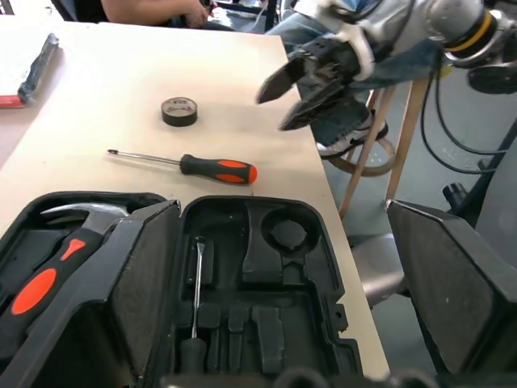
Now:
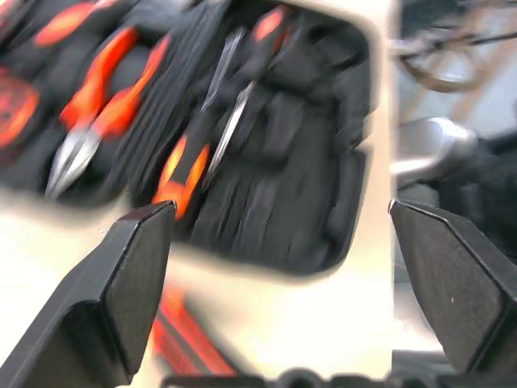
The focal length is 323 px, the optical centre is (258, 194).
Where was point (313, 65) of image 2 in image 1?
[278, 253]
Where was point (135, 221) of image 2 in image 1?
on the gripper
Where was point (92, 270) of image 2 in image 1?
on the gripper
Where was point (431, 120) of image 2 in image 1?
[383, 237]
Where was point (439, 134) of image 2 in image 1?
[395, 249]
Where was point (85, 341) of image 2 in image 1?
on the gripper
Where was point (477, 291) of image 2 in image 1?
on the gripper
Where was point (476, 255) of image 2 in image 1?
on the gripper
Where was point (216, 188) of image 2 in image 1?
out of view
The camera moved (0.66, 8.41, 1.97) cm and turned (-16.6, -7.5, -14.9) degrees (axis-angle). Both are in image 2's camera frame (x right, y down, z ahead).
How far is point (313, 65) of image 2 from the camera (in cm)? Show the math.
In image 1: (278, 253)
Lens distortion: small
Corrected for the turn = (278, 253) rotated by (16.6, 7.5, 14.9) degrees = (317, 168)
Disparity in y = 168 - 65 = 103 px
Pixels from centre = 168 - 194 = -26 px
Depth = (focal length * move down - pixels from centre * move ahead) / disparity = (323 * 8.41 - (-26) * 1.97) / 103 = (2716.43 - (-51.22)) / 103 = 2767.65 / 103 = 26.9 cm
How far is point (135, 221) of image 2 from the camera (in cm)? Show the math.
In image 1: it moves with the camera, so can't triangulate
Depth by eye: about 7.7 cm
